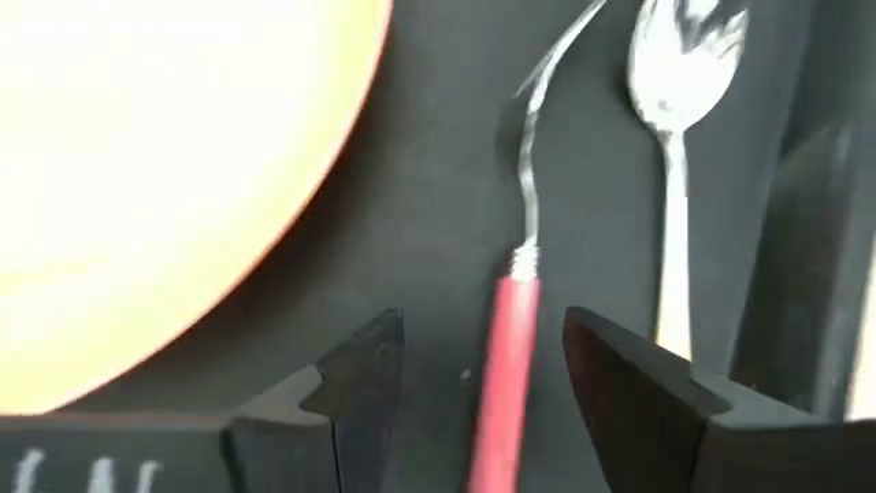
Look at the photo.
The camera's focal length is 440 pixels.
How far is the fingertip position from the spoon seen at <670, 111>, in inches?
3.9
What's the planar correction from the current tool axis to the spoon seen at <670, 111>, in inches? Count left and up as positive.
[-2.6, 1.9]
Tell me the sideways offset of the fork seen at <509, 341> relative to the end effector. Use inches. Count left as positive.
-0.4
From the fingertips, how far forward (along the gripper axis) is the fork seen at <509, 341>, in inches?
0.6
